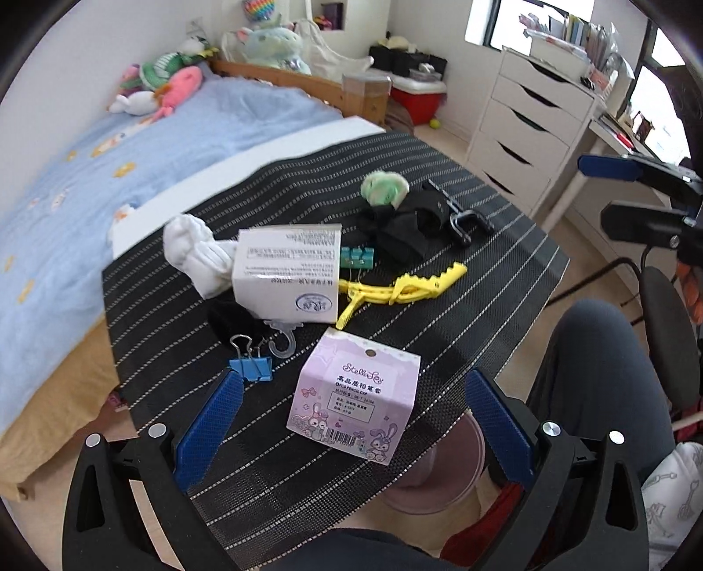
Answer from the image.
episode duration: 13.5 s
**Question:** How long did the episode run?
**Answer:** 13.5 s

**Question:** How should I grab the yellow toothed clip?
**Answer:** Gently, across its narrow body

**Question:** If I'm looking through this camera, how far away is the pink pencil-cap box at column 356, row 402? Answer in a sentence.
**Answer:** The pink pencil-cap box at column 356, row 402 sits 13.6 centimetres from the camera.

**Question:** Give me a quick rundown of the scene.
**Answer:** It's a bedroom with a small table in front of the camera, covered by a dark mat and holding a few boxes, clips and bits of fabric. A bed with plush toys is off to the left, and a white drawer unit stands at the back right. Blue-padded gripper fingers show at the edges, and someone's leg is visible on the right.

**Question:** Now find how far point column 368, row 83 is from point column 212, row 141. Answer in a sentence.
**Answer:** Measured in 3D, the distance from point column 212, row 141 to point column 368, row 83 is 30.1 centimetres.

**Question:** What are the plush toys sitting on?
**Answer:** the bed

